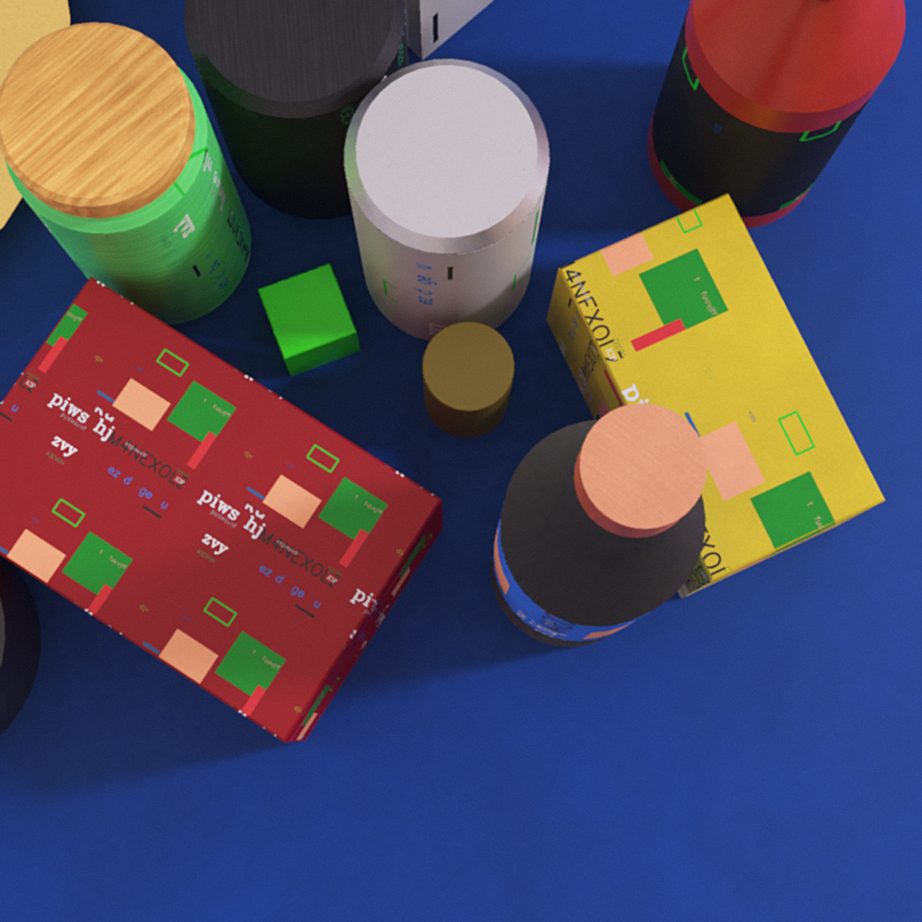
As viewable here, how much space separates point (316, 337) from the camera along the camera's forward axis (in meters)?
0.574

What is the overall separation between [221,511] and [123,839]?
0.468ft

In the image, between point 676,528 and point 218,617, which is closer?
point 676,528

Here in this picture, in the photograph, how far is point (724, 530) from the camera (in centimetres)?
52.1

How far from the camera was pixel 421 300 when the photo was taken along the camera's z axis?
1.784 feet

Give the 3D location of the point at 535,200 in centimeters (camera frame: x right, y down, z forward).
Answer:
(2.4, -8.3, 49.0)

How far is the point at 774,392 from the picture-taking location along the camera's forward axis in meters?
0.530

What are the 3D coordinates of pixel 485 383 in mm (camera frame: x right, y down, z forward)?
(9, -28, 548)

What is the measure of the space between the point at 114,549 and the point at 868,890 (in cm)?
30.2

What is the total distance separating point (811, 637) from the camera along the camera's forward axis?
585mm

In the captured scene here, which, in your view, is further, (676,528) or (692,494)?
(676,528)

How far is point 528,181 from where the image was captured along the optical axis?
1.600ft

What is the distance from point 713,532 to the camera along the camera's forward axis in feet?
1.709

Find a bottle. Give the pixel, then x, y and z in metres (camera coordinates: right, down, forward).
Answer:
[600, 525], at (0.034, 0.016, 0.374)

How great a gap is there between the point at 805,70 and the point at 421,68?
4.80 inches

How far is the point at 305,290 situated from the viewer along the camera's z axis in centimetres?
57.7

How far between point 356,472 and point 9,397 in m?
0.121

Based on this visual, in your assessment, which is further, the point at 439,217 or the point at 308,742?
the point at 308,742
